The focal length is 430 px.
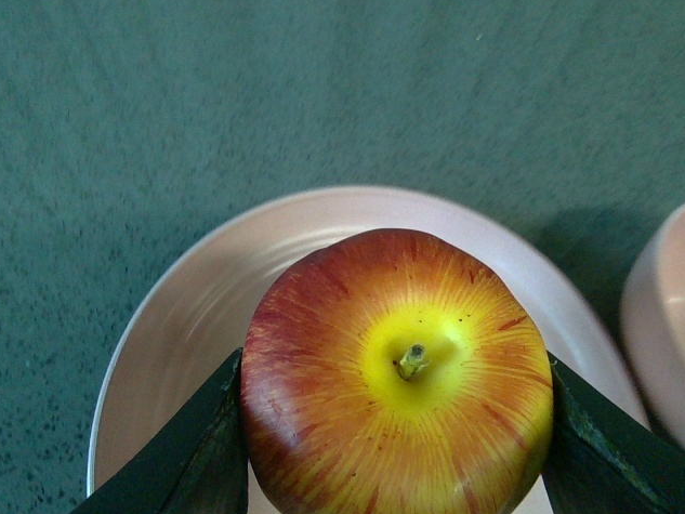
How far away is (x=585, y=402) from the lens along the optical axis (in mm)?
77

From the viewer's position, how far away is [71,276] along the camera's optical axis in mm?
193

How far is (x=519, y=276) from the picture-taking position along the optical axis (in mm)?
195

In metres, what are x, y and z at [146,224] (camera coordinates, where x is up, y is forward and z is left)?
(0.016, 0.211, 0.096)

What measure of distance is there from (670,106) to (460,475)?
0.357 m

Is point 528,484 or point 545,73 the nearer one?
point 528,484

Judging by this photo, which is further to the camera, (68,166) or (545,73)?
(545,73)

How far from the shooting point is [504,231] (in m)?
0.198

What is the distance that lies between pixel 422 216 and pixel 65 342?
0.164 m

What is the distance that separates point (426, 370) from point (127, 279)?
0.527 ft

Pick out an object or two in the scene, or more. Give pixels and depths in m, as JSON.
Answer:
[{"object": "plate", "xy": [201, 311], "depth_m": 0.175}, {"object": "apple", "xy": [397, 377], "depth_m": 0.081}]

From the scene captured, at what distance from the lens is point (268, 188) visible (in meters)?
0.231

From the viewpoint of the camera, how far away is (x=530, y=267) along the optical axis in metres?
0.193

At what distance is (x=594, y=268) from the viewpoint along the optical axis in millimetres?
229

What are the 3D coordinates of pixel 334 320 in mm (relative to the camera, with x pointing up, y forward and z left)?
(-12, 83, 1)

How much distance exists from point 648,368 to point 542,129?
17.6 cm

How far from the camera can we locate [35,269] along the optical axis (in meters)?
0.193

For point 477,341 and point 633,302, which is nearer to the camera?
point 477,341
